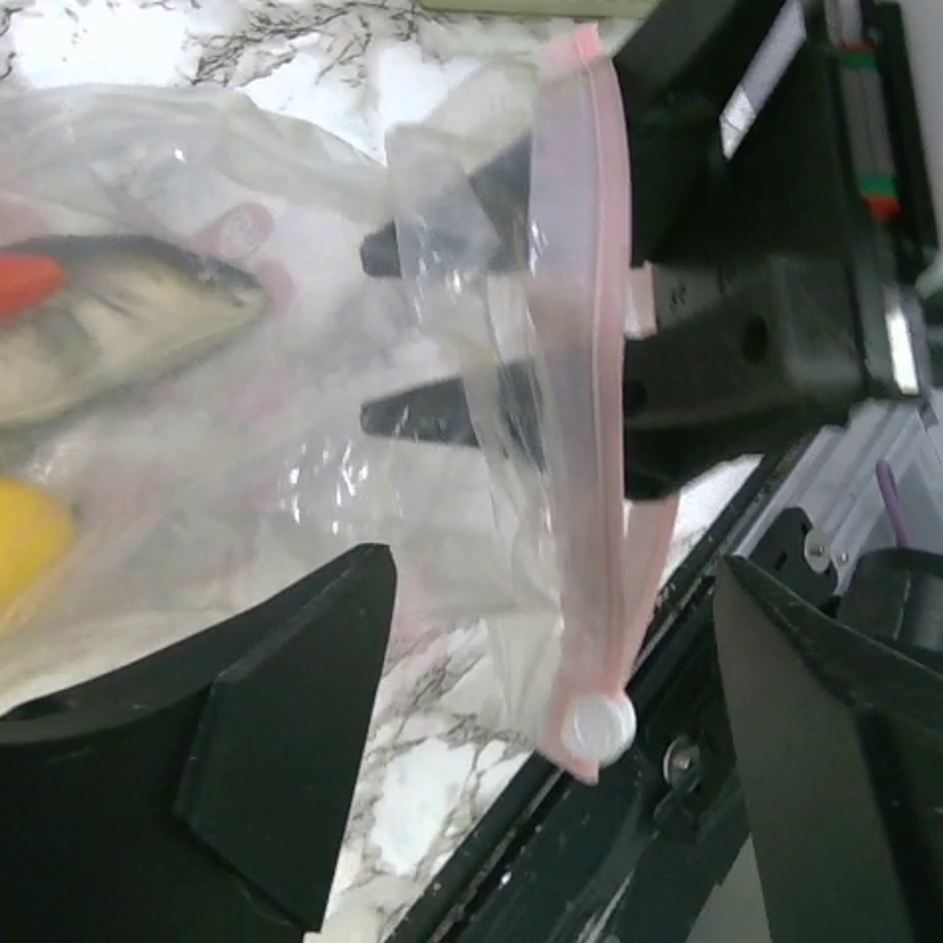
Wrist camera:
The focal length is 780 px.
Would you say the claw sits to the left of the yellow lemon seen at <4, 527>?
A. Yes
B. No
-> B. No
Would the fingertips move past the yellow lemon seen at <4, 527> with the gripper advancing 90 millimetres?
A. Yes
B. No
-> A. Yes
